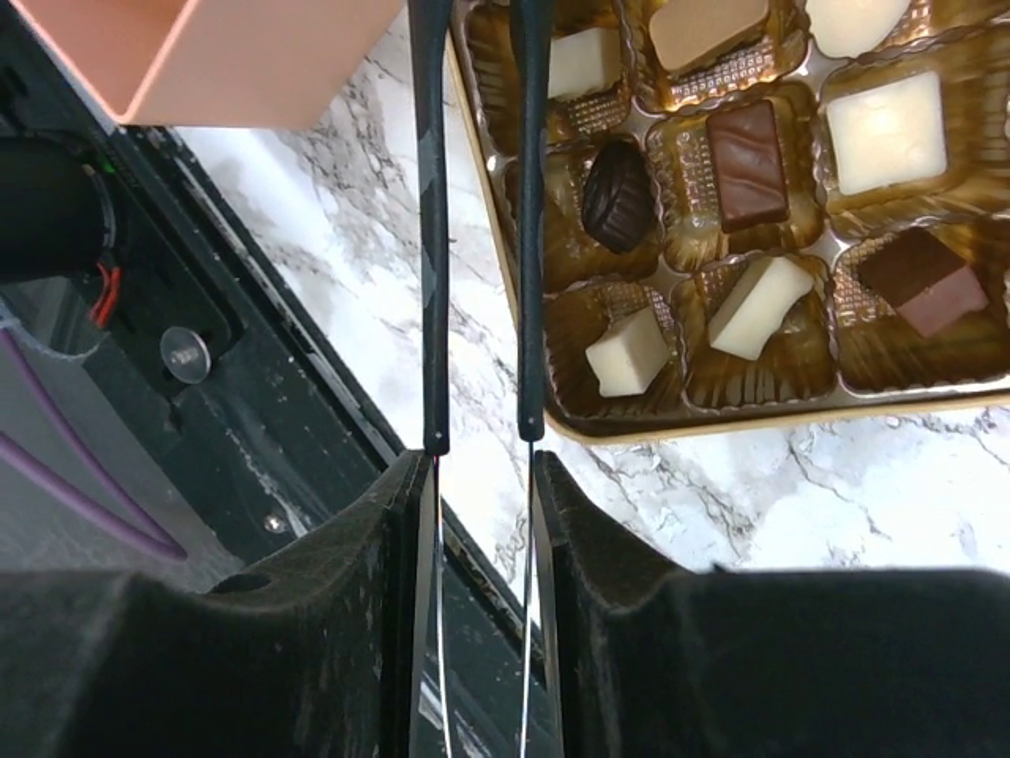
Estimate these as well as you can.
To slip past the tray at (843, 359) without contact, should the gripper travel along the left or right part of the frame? left
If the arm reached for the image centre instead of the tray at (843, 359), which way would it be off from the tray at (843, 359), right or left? left
